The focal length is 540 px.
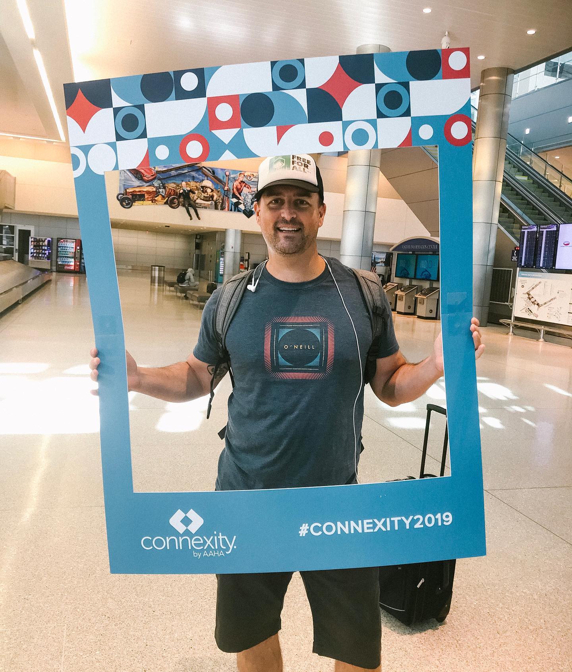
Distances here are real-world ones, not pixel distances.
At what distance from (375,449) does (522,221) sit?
50.8 ft

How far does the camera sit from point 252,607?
63.1 inches

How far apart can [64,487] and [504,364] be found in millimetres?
7792

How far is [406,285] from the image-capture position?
18.4m

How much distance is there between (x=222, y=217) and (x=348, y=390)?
84.0ft

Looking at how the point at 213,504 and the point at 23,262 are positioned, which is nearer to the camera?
the point at 213,504

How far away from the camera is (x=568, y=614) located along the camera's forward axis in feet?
8.77

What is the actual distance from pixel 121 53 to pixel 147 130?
16.0 metres

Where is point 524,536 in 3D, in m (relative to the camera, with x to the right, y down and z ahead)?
(1.48, 1.25, 3.37)

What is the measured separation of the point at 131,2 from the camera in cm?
1184

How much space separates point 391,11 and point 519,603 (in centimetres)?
1228

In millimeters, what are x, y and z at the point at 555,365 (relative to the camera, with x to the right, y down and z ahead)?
(4886, 537, 9812)

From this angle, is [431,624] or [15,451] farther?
[15,451]

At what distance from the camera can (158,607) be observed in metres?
2.57

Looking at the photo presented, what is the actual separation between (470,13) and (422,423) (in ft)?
33.2

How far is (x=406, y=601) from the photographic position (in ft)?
8.32

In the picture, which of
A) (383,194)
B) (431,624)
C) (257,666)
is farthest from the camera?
(383,194)

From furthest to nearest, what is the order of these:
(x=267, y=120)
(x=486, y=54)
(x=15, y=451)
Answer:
1. (x=486, y=54)
2. (x=15, y=451)
3. (x=267, y=120)

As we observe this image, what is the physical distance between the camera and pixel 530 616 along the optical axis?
2.65 metres

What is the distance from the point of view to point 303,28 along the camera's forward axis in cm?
1285

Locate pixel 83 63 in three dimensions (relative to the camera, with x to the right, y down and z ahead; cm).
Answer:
(-593, -799, 1585)

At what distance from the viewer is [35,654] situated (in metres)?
2.23

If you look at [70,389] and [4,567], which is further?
[70,389]
